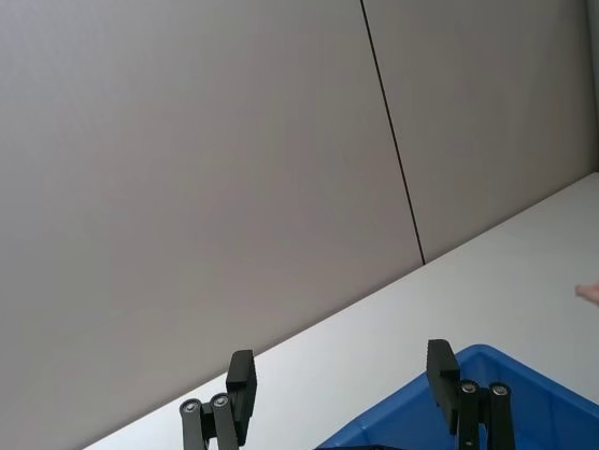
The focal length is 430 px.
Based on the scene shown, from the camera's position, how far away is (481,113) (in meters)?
0.646

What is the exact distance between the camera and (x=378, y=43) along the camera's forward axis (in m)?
0.555

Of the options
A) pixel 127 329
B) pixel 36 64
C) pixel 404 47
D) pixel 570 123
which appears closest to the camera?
pixel 36 64

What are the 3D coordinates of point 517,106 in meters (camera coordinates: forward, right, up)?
(0.673, 0.359, 0.195)

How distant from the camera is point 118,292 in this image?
46.8 centimetres

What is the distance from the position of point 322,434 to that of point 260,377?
0.124 metres

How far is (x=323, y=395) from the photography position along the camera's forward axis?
17.47 inches

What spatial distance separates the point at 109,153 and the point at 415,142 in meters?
0.402

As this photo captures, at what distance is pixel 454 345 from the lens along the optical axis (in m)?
0.457

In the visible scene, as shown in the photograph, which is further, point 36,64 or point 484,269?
point 484,269

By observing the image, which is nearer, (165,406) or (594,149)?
(165,406)

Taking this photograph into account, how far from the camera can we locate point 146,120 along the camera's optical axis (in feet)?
1.497

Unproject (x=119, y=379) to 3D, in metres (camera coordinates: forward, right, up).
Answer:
(0.483, -0.200, -0.172)

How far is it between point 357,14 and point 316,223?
0.902 feet

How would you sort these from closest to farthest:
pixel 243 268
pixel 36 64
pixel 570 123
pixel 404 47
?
pixel 36 64
pixel 243 268
pixel 404 47
pixel 570 123

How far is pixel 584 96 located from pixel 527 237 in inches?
12.47

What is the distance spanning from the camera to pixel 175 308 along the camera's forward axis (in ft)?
1.634

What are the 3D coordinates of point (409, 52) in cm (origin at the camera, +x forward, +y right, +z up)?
(57.6, 15.2, 24.0)

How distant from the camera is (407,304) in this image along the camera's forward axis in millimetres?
557

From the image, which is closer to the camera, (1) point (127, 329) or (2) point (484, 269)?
(1) point (127, 329)

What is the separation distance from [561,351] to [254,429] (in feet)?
1.022

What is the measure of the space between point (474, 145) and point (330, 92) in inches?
10.47

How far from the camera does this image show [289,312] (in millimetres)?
566
